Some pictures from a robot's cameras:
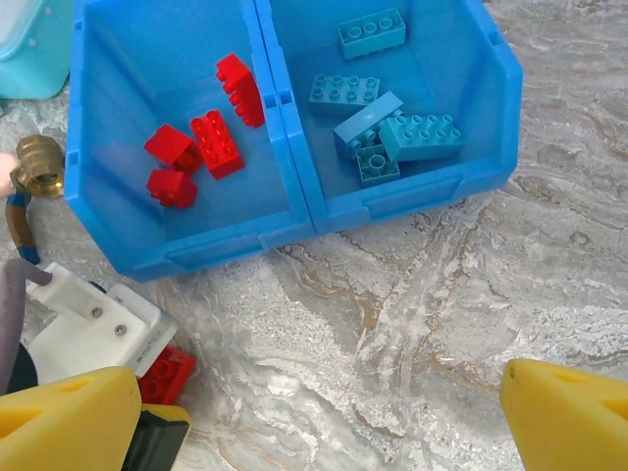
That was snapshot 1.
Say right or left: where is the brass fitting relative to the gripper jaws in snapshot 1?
left

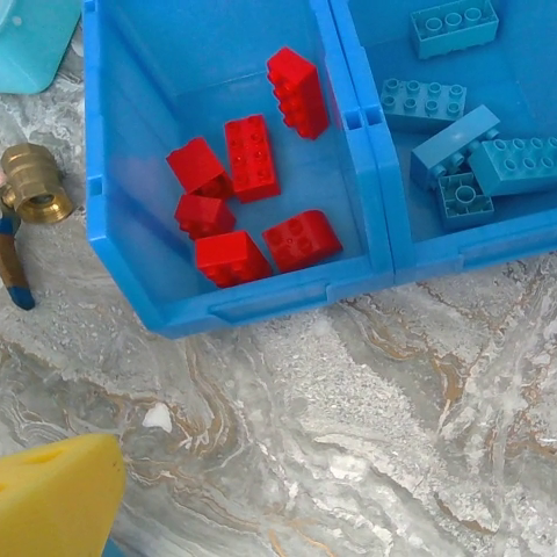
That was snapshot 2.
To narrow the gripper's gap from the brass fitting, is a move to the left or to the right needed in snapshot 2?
left

